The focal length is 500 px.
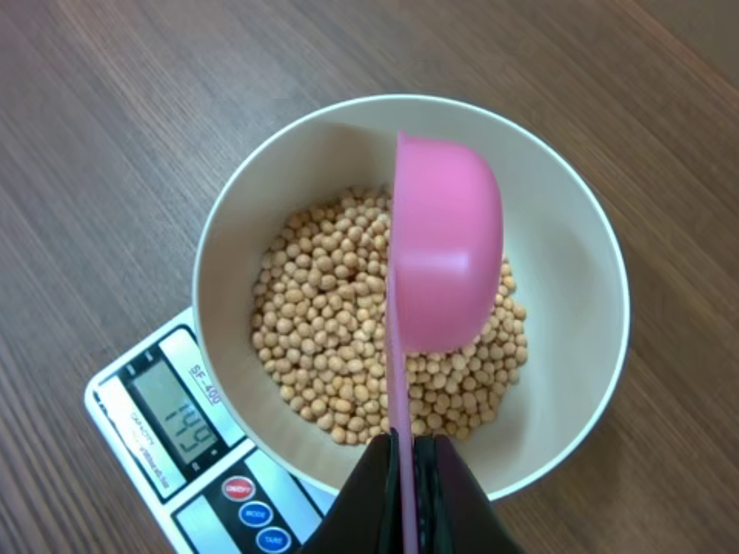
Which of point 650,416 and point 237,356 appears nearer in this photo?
point 237,356

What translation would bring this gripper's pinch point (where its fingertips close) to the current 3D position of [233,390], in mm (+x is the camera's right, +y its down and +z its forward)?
(-56, 5, 86)

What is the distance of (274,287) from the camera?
0.227 m

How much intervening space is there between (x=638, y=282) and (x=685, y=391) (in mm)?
71

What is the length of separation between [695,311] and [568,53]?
0.212 meters

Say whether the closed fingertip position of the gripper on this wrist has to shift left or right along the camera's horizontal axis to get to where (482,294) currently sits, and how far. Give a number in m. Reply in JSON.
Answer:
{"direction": "right", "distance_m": 0.023}

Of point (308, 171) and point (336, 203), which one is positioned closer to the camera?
point (308, 171)

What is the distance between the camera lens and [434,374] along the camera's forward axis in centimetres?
22.3

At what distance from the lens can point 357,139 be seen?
0.229 m

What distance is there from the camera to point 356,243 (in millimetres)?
235

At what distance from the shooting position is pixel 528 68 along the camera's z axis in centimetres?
36.0

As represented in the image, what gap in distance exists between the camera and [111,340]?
0.920 ft

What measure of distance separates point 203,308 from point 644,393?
244 millimetres

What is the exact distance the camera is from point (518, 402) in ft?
0.730

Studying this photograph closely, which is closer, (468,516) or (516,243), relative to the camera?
(468,516)

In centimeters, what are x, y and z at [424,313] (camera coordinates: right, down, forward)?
(1.5, 1.0, 13.2)

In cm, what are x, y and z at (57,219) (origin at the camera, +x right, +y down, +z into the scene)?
(-18.0, -3.4, 30.5)

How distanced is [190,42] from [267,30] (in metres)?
0.053

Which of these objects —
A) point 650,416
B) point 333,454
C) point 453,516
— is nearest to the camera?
point 453,516

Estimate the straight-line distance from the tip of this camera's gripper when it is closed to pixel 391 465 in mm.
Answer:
18

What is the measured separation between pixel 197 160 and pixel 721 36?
41.2 cm

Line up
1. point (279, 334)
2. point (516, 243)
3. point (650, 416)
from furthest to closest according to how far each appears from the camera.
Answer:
point (650, 416) → point (516, 243) → point (279, 334)

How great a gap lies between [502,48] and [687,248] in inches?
7.73

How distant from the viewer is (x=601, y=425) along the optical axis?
0.270m

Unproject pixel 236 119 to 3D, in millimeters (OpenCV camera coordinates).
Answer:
(-86, -103, 334)

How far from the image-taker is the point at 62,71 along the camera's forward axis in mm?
342

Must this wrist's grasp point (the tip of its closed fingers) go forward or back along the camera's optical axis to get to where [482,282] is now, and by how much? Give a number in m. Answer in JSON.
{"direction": "forward", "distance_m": 0.038}
